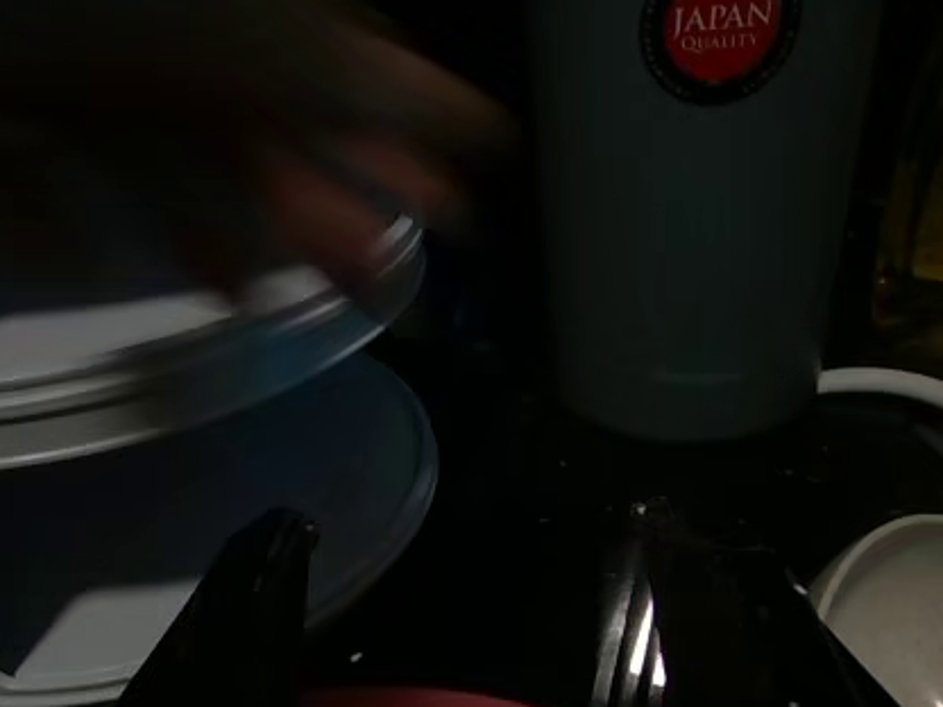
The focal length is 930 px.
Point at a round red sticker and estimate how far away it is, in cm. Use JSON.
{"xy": [721, 12], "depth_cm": 26.8}
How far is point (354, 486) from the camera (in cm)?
32.4
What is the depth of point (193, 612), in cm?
8.5
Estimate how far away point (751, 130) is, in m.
0.286
